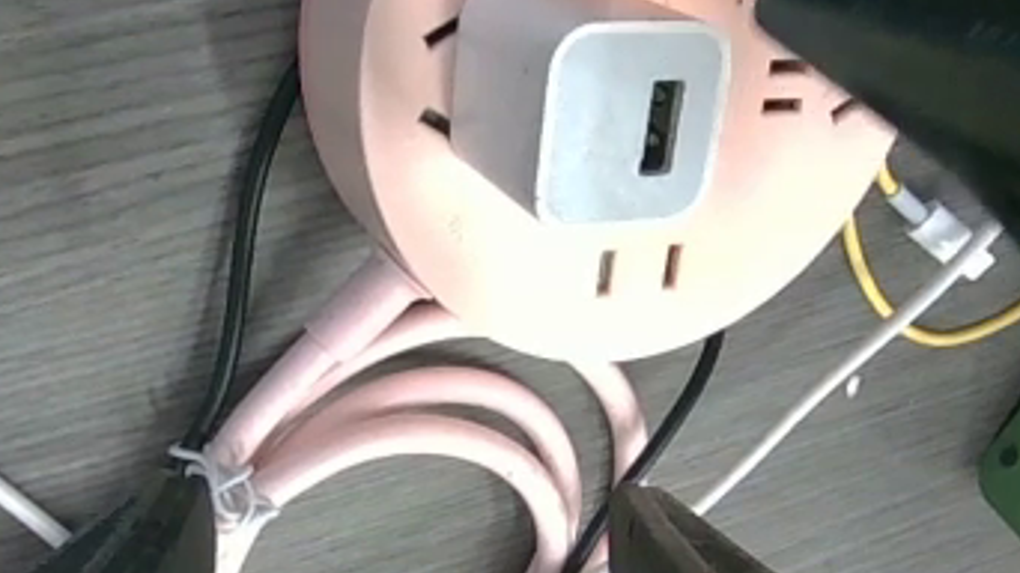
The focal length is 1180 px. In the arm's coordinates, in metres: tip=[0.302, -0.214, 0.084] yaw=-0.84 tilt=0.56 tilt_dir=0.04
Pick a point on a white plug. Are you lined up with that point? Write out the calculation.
White plug: pixel (589, 88)
Where the gripper would land: (286, 331)
Error right in the image ≈ 0.026 m
Error up in the image ≈ 0.050 m
Image right, in the arm's axes = (cos(yaw), sin(yaw)) = (cos(-0.84), sin(-0.84)) = (0.667, -0.745)
Image up, in the arm's axes = (-sin(yaw), cos(yaw)) = (0.745, 0.667)
Move = error right · image right + error up · image up = 0.026 · (0.667, -0.745) + 0.050 · (0.745, 0.667) = (0.055, 0.014) m
Goal = tip + move = (0.302, -0.214) + (0.055, 0.014) = (0.357, -0.200) m
Length of the move = √(0.055² + 0.014²) = 0.057 m
Lined up (within 0.02 m)? 0.057 ≥ 0.02, so no
